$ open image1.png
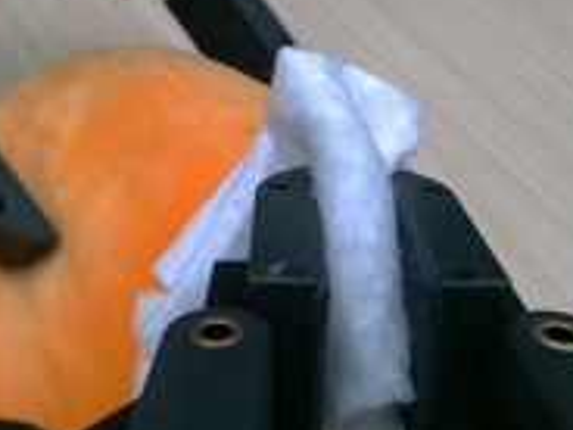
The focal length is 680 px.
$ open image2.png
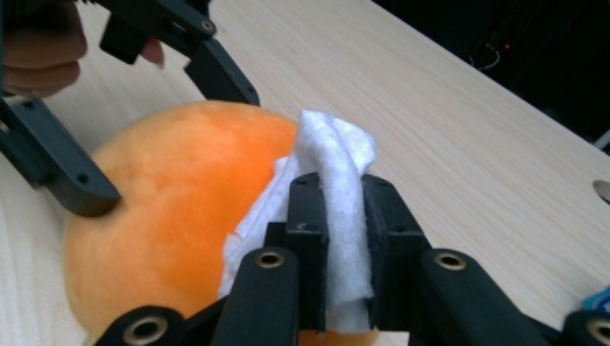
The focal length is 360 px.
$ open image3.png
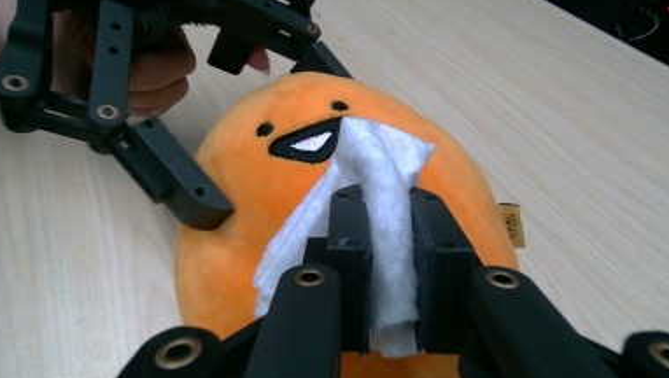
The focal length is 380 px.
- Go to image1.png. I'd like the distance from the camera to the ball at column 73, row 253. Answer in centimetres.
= 12.1
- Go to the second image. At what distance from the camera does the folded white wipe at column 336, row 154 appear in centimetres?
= 9.3
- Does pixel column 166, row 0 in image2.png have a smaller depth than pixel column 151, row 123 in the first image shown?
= Nope
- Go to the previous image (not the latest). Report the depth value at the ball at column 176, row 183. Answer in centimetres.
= 12.1
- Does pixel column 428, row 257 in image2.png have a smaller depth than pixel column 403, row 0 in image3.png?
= Yep
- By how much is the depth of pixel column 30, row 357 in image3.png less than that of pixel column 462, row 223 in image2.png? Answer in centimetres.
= 10.9
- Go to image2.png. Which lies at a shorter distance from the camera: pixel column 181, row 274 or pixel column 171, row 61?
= pixel column 181, row 274
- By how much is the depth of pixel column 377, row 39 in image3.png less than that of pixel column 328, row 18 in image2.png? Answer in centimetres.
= 11.9
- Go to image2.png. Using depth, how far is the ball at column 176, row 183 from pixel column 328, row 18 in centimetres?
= 43.8
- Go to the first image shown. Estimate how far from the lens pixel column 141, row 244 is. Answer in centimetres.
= 10.6
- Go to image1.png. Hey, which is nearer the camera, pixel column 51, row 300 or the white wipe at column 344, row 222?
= white wipe at column 344, row 222
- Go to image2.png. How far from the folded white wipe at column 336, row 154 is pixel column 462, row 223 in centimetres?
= 21.8
